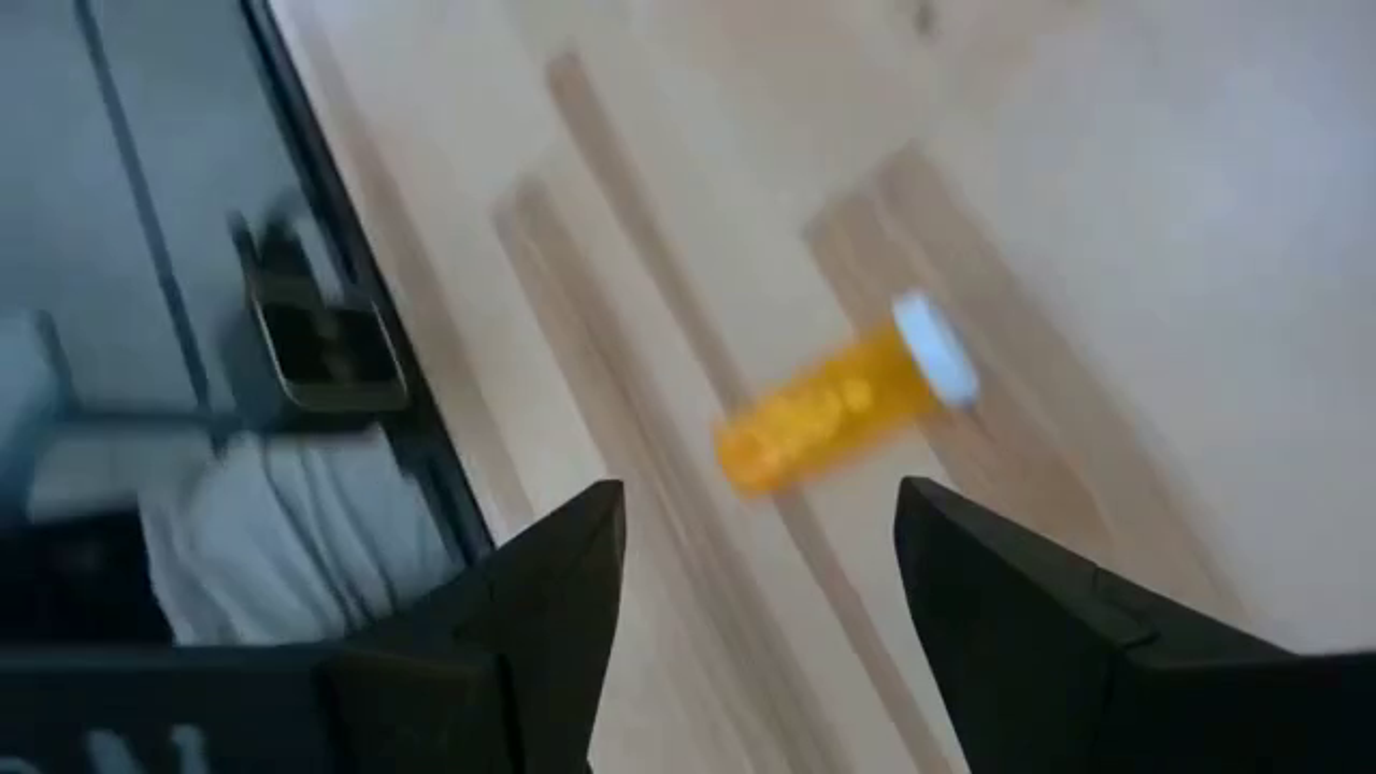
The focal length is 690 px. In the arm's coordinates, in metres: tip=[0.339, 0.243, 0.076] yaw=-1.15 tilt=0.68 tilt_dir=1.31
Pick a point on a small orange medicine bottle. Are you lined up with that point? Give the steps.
Small orange medicine bottle: pixel (899, 377)
Going straight down, the gripper lands at: (903, 475)
Offset right in the picture ≈ 0.003 m
Offset up in the picture ≈ 0.025 m
Picture right, in the arm's axes = (cos(yaw), sin(yaw)) = (cos(-1.15), sin(-1.15)) = (0.408, -0.913)
Picture up, in the arm's axes = (-sin(yaw), cos(yaw)) = (0.913, 0.408)
Move = offset right × picture right + offset up × picture up = 0.003 × (0.408, -0.913) + 0.025 × (0.913, 0.408) = (0.024, 0.007) m
Goal = tip + move = (0.339, 0.243) + (0.024, 0.007) = (0.363, 0.250) m
Length of the move = √(0.024² + 0.007²) = 0.025 m
Lined up (within 0.02 m)? 0.025 ≥ 0.02, so no
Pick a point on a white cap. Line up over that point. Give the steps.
White cap: pixel (929, 336)
Going straight down, the gripper lands at: (903, 475)
Offset right in the picture ≈ 0.013 m
Offset up in the picture ≈ 0.032 m
Picture right, in the arm's axes = (cos(yaw), sin(yaw)) = (cos(-1.15), sin(-1.15)) = (0.408, -0.913)
Picture up, in the arm's axes = (-sin(yaw), cos(yaw)) = (0.913, 0.408)
Move = offset right × picture right + offset up × picture up = 0.013 × (0.408, -0.913) + 0.032 × (0.913, 0.408) = (0.035, 0.001) m
Goal = tip + move = (0.339, 0.243) + (0.035, 0.001) = (0.374, 0.244) m
Length of the move = √(0.035² + 0.001²) = 0.035 m
Already lined up (within 0.02 m)? 0.035 ≥ 0.02, so no
